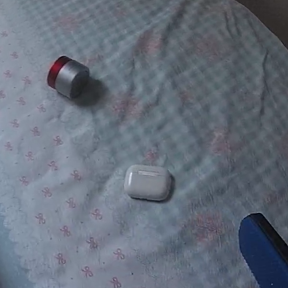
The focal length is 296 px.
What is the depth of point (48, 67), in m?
0.467
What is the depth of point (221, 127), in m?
0.391
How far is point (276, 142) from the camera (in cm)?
37.1
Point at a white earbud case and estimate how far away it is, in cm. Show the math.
Position in the image: (147, 182)
Opposite edges: (124, 180), (173, 186)
Apparent span = √((173 − 124)² + (186 − 180)²) = 49 px
Actual span ≈ 6.2 cm
Distance = focal length × actual span / apparent span = 296 × 6.2 / 49 = 37.5 cm
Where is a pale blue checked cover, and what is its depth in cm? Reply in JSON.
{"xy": [208, 102], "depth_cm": 40.8}
